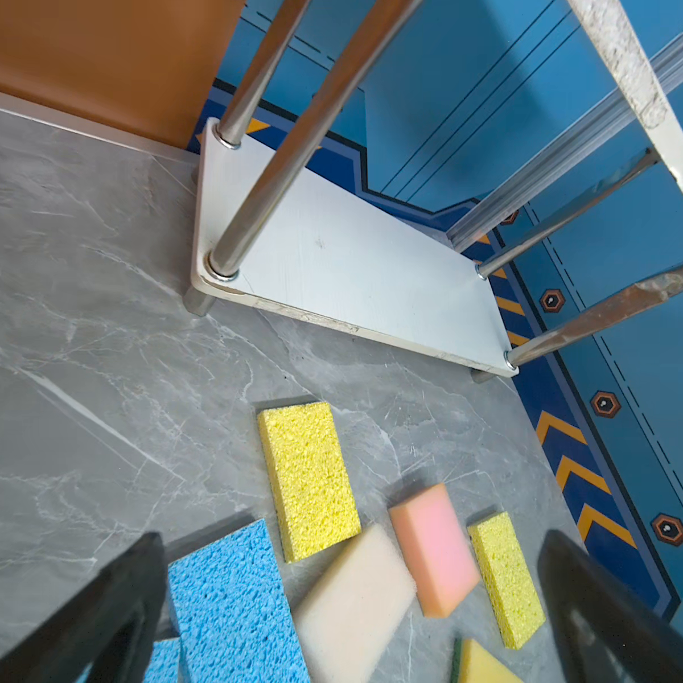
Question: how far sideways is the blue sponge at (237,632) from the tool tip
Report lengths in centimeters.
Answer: left 7.9

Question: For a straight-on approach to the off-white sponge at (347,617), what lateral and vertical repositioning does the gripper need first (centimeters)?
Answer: left 0.3, down 24.0

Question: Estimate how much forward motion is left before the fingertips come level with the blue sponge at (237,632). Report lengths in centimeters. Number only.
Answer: 9.1

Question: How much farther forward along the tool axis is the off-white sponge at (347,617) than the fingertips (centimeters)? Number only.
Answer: 11.9

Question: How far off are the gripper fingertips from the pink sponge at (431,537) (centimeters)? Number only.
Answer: 34.2

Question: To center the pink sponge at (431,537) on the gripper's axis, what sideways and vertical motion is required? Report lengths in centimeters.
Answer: right 8.3, down 26.3

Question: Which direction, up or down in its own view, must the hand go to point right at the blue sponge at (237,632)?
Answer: down

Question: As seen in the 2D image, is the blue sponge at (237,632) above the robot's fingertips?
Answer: no

